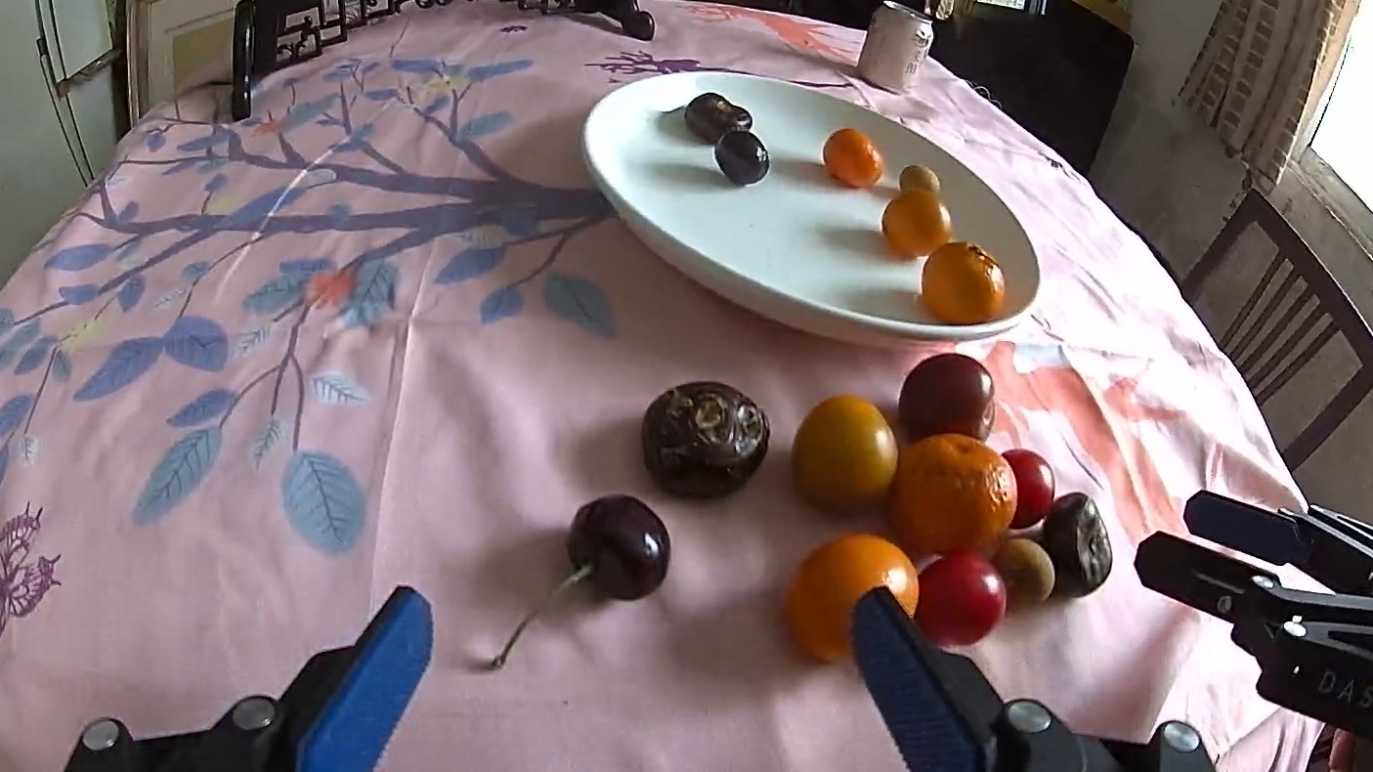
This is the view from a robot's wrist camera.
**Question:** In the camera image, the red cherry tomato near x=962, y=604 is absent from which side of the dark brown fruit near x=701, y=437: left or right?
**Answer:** left

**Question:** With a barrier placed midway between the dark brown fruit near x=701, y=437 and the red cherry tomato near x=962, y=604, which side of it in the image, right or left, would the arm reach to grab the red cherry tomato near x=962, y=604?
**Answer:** right

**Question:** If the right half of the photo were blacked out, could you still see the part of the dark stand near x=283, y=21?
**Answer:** yes

